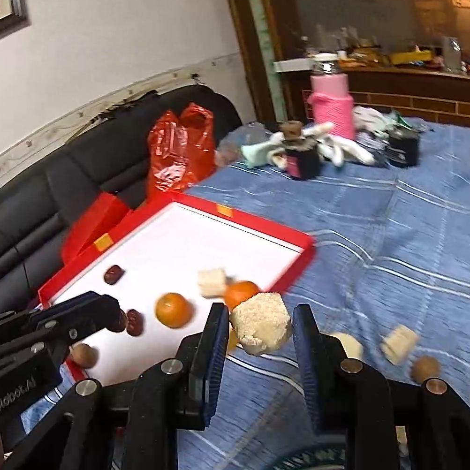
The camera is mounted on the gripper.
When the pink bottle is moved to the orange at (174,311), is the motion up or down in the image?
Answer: Down.
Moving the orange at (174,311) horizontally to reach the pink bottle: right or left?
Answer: Right.
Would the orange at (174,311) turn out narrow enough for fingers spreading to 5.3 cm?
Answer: Yes.
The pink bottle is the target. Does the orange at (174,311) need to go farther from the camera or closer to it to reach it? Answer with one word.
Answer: Farther.
